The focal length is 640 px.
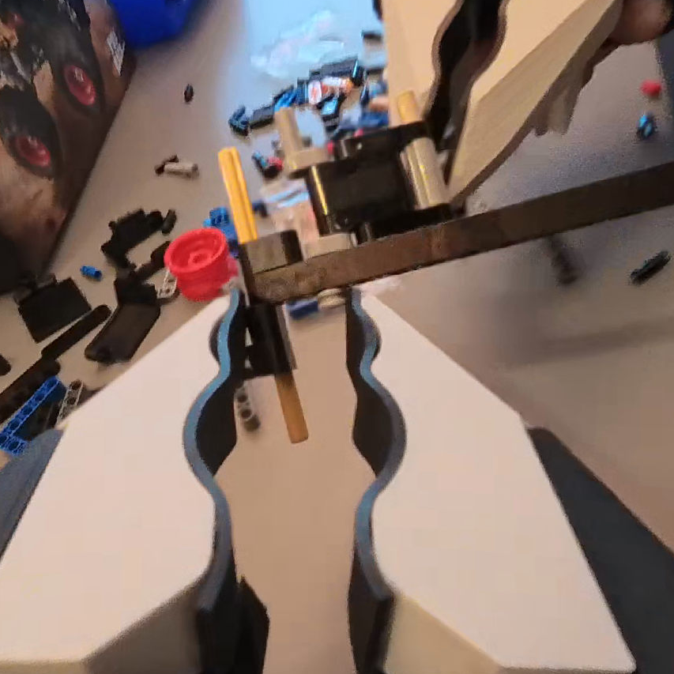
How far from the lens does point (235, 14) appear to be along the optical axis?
0.54 m

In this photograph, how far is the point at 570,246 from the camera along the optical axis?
0.28 meters

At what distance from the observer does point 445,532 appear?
0.08 metres

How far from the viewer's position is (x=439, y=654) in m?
0.07

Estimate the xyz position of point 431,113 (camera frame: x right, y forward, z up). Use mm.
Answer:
(23, 164, 55)

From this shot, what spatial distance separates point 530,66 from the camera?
0.523 feet

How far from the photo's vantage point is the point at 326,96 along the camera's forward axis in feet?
1.32

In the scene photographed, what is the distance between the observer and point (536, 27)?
16.0cm

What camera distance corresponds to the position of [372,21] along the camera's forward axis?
0.47 m

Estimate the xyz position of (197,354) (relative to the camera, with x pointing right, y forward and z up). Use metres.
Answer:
(-0.025, 0.109, -0.003)

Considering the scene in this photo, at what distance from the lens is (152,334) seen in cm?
29.6
